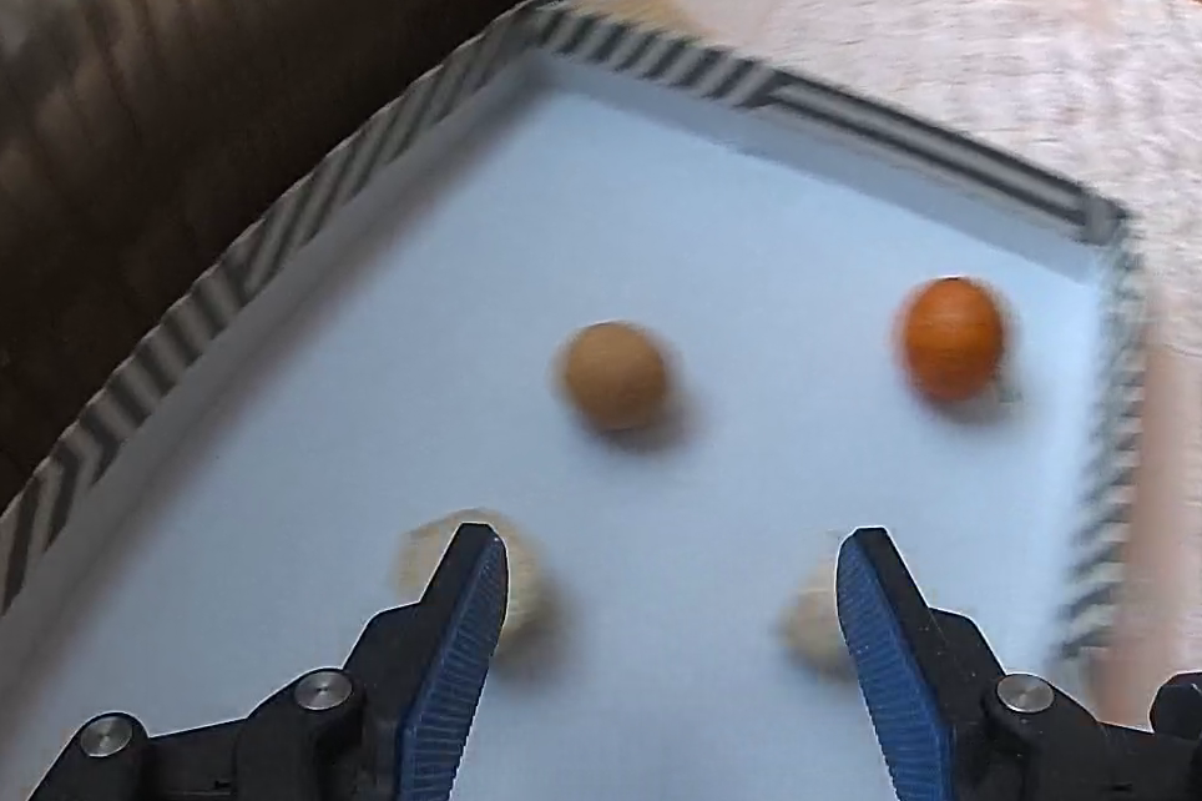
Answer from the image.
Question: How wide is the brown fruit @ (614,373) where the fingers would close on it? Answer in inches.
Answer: Roughly 1 inch.

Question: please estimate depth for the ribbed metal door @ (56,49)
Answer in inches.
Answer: Roughly 8 inches.

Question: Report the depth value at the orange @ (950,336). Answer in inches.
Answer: Roughly 7 inches.

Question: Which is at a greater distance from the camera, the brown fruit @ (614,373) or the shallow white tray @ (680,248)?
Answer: The shallow white tray.

